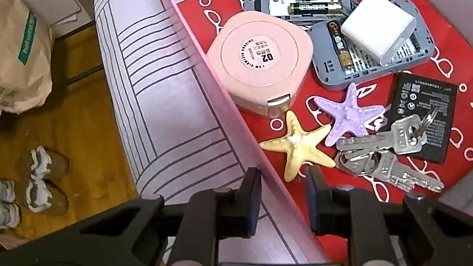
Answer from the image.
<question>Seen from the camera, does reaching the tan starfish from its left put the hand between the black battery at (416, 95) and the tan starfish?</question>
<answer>no</answer>
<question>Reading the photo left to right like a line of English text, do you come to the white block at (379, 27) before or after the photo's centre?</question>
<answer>after</answer>
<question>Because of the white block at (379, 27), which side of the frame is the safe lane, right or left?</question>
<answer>left</answer>
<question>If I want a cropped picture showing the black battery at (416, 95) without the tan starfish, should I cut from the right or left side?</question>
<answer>left</answer>
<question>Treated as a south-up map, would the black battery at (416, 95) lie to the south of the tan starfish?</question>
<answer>yes</answer>
